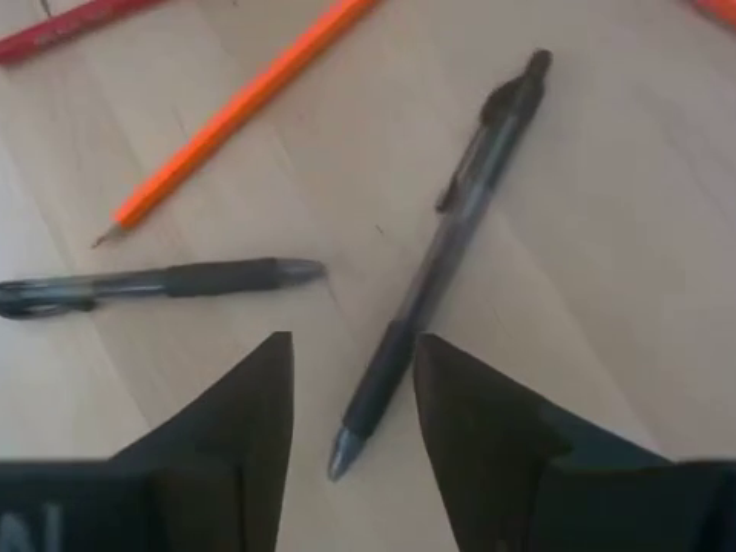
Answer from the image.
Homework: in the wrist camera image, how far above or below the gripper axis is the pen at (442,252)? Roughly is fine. 0.01m up
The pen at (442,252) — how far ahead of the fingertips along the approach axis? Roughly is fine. 0.04m
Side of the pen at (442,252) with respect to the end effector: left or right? Right
